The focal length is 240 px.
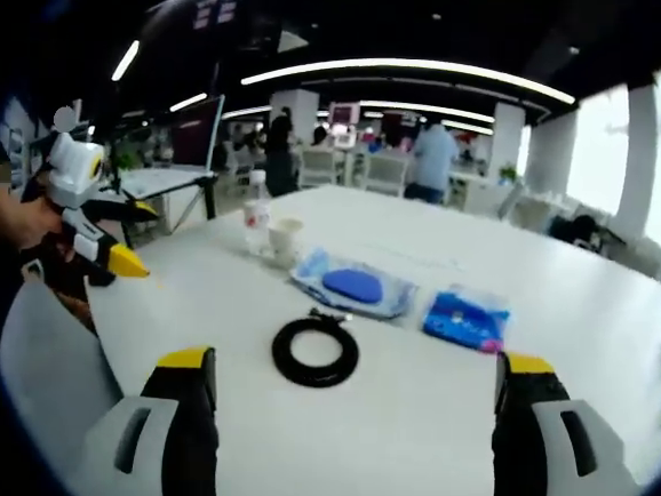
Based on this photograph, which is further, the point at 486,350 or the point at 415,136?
the point at 415,136

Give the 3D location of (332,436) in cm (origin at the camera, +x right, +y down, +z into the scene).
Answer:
(-0.3, 18.4, 18.5)

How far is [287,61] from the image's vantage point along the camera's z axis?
3.728 metres

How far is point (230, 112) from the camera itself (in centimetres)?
498.9

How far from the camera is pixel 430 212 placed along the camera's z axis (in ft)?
3.006

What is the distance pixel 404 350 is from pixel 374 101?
6.122 metres

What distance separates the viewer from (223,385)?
0.743 feet

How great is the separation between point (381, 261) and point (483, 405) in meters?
0.366

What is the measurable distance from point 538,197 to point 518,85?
2.718 metres

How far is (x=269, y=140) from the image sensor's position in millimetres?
3442

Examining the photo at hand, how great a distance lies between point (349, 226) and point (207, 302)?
45.6 centimetres

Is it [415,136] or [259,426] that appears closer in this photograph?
[259,426]

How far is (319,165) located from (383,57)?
2.357m

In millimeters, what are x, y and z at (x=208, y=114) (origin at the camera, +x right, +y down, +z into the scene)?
(-394, -414, 611)

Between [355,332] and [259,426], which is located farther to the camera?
[355,332]

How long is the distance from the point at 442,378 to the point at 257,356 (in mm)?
231

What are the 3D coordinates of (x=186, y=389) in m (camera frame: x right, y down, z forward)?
(-0.055, 0.052, 0.067)

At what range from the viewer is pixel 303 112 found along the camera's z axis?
4992 mm

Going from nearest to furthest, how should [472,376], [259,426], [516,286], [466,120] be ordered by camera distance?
[259,426] < [472,376] < [516,286] < [466,120]

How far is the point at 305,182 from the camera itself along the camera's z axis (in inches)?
126.00

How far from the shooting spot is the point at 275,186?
3.665 m

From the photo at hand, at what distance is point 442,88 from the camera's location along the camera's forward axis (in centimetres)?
438.2

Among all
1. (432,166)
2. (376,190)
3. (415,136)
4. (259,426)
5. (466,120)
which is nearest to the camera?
(259,426)
